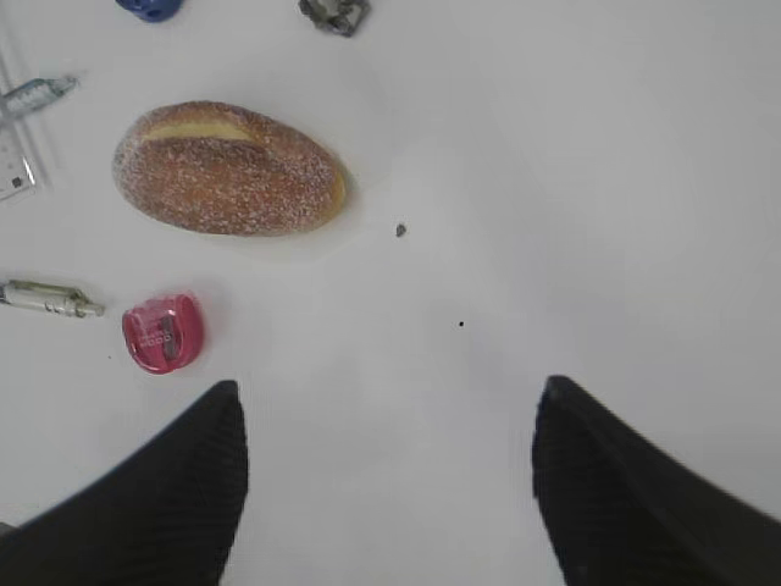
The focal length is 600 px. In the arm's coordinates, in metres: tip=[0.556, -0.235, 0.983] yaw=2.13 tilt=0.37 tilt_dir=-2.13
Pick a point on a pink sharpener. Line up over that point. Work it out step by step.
Pink sharpener: at (164, 329)
Going straight down, the gripper lands at: (442, 283)
Gap right in the picture: about -0.146 m
Gap up in the picture: about -0.024 m
Picture right, in the arm's axes = (cos(yaw), sin(yaw)) = (cos(2.13), sin(2.13)) = (-0.531, 0.848)
Picture up, in the arm's axes = (-sin(yaw), cos(yaw)) = (-0.848, -0.531)
Move = gap right * picture right + gap up * picture up = -0.146 * (-0.531, 0.848) + (-0.024) * (-0.848, -0.531) = (0.098, -0.111) m
Target = tip + move = (0.556, -0.235) + (0.098, -0.111) = (0.654, -0.346) m
Length of the move = sqrt(0.098^2 + (-0.111)^2) = 0.148 m
Lined up before the move (within 0.02 m)? 0.148 >= 0.02, so no
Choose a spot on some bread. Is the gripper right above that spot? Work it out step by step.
Bread: at (210, 167)
Going straight down, the gripper lands at: (442, 283)
Gap right in the picture: about -0.100 m
Gap up in the picture: about 0.058 m
Picture right, in the arm's axes = (cos(yaw), sin(yaw)) = (cos(2.13), sin(2.13)) = (-0.531, 0.848)
Picture up, in the arm's axes = (-sin(yaw), cos(yaw)) = (-0.848, -0.531)
Move = gap right * picture right + gap up * picture up = -0.100 * (-0.531, 0.848) + 0.058 * (-0.848, -0.531) = (0.004, -0.116) m
Target = tip + move = (0.556, -0.235) + (0.004, -0.116) = (0.560, -0.351) m
Length of the move = sqrt(0.004^2 + (-0.116)^2) = 0.116 m
Lined up (within 0.02 m)? 0.116 >= 0.02, so no
